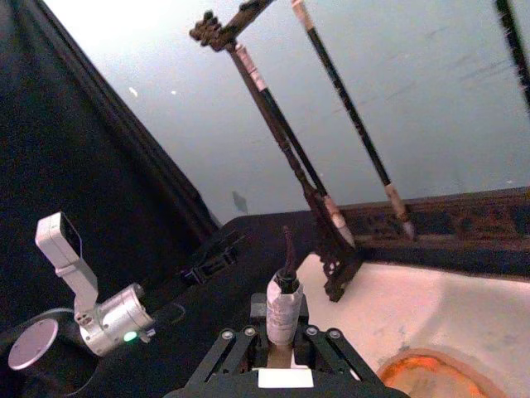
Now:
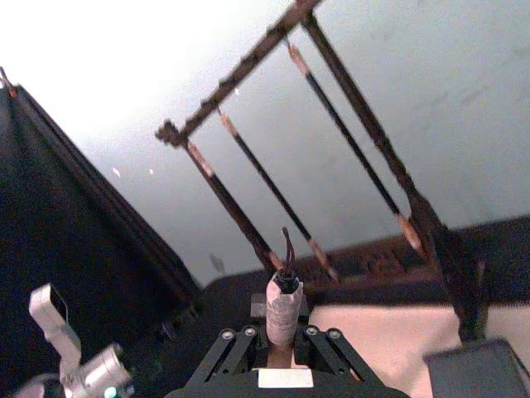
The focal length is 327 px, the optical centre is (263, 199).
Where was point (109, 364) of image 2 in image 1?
[129, 305]
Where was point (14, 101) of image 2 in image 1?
out of view
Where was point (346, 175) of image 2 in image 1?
[423, 109]
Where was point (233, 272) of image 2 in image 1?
[255, 212]
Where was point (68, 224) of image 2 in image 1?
[79, 145]
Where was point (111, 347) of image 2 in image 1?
[131, 288]
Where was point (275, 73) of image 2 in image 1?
out of view
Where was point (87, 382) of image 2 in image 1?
[105, 323]
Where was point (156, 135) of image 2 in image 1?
[192, 35]
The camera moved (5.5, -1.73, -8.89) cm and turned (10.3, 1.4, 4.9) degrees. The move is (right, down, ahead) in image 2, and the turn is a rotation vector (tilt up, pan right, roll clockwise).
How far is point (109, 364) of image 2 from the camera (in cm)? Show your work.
In image 1: (129, 305)
Lens distortion: small
With the camera's turn undone = (129, 305) rotated by (-10.3, -1.4, -4.9) degrees = (121, 389)
Disparity in y = 389 - 364 = 25 px
Pixels from centre = 389 - 199 = 190 px
Depth = (focal length * move down - pixels from centre * move ahead) / disparity = (327 * (-1.73) - 190 * (-8.89)) / 25 = (-565.71 - (-1689.1)) / 25 = 1123.39 / 25 = 44.9 cm
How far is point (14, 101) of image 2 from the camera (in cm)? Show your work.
In image 1: out of view, so can't triangulate
Depth by eye ~ 100.0 cm
